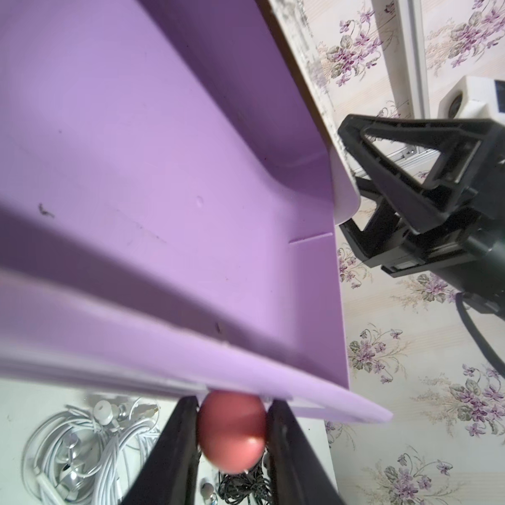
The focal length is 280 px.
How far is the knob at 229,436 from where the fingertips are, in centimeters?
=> 1.1cm.
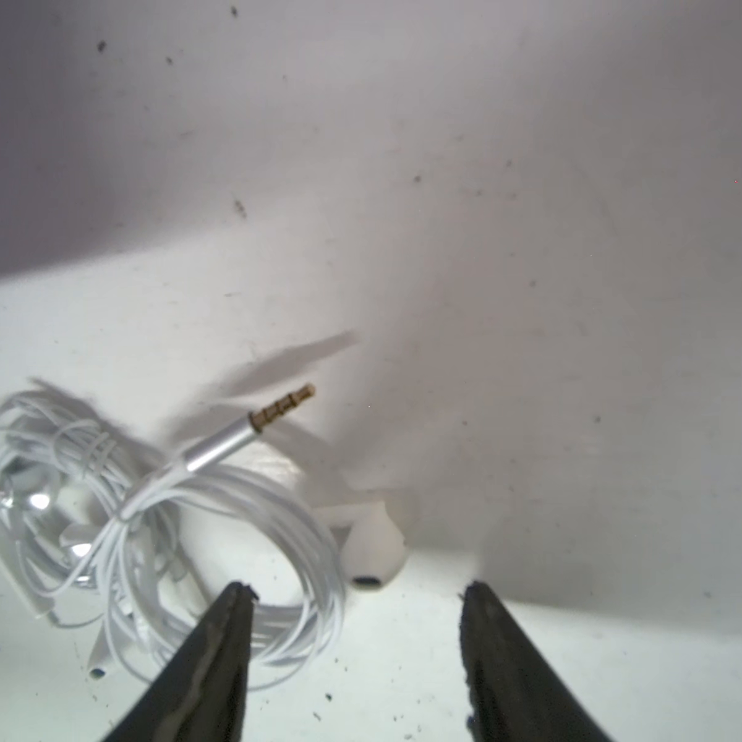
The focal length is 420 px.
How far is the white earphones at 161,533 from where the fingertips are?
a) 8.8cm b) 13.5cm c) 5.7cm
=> c
